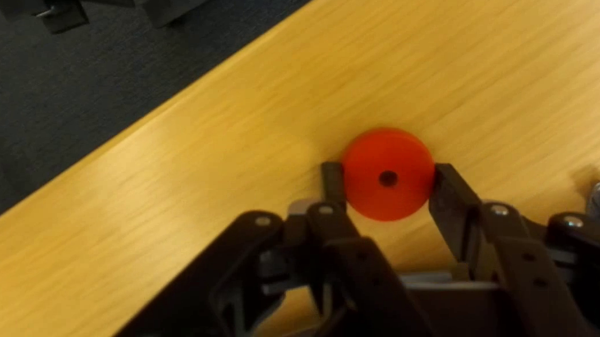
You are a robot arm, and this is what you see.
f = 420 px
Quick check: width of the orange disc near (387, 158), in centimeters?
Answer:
3.4
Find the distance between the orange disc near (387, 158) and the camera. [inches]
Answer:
6.2
